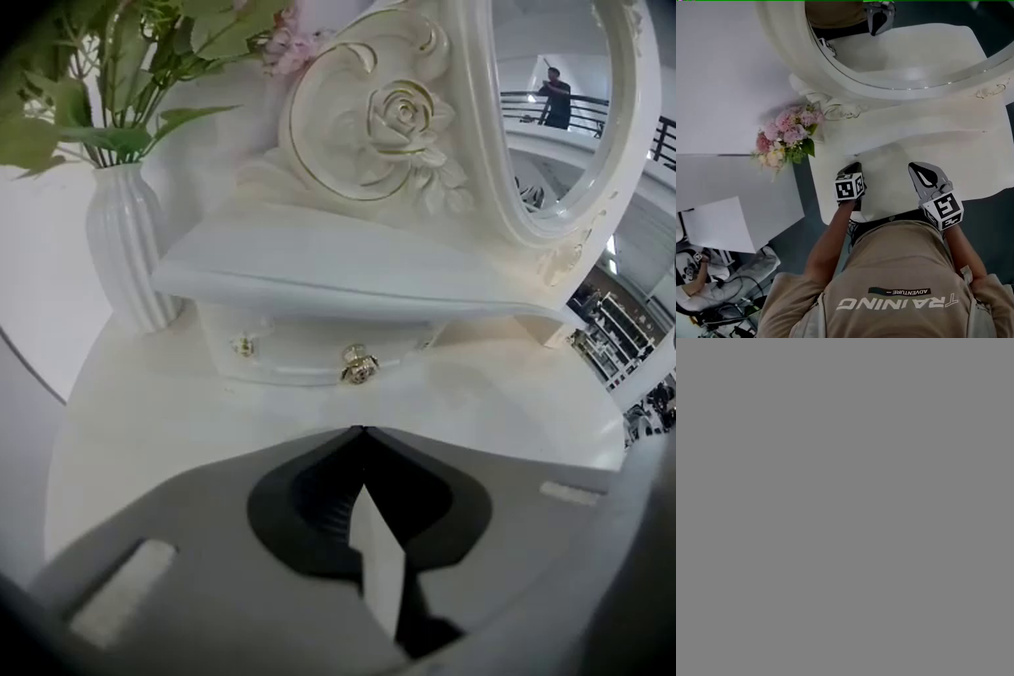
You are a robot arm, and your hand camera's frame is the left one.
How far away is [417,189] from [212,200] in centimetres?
18.8

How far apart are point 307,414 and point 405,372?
0.312 ft

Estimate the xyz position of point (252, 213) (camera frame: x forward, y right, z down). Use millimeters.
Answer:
(123, -62, -87)

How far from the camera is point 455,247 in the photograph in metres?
0.217

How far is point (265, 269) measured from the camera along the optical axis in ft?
0.241

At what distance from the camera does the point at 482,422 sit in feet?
0.496

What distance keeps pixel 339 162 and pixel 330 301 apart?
13.8cm

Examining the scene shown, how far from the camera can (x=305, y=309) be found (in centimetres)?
7.6

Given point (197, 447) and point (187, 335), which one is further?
point (187, 335)

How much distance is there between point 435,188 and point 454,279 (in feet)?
0.385

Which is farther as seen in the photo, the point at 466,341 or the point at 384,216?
the point at 466,341

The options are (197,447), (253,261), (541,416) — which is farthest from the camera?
(541,416)

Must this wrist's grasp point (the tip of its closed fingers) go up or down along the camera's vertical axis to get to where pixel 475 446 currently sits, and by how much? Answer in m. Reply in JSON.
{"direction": "down", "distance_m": 0.042}

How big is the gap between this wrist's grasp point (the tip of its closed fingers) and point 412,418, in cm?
5.2

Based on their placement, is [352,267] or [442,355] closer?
[352,267]

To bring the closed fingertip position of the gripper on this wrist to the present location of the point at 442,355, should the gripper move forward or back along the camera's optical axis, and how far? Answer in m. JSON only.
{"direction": "forward", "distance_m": 0.093}

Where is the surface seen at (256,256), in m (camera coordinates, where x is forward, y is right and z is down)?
(0.080, -0.036, -0.035)

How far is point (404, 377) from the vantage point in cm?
16.9

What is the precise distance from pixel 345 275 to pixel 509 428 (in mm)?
219

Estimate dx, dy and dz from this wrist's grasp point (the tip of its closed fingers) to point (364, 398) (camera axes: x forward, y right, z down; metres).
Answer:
(0.038, -0.002, -0.006)

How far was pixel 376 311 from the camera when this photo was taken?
0.082 metres

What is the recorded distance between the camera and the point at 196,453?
0.096 m

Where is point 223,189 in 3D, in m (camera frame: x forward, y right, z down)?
(0.130, -0.096, -0.120)

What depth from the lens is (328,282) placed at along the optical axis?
0.250 feet

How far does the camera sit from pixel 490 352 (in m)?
0.232

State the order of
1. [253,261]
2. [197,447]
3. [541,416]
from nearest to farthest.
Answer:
[253,261], [197,447], [541,416]

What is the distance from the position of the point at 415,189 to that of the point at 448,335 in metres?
0.175
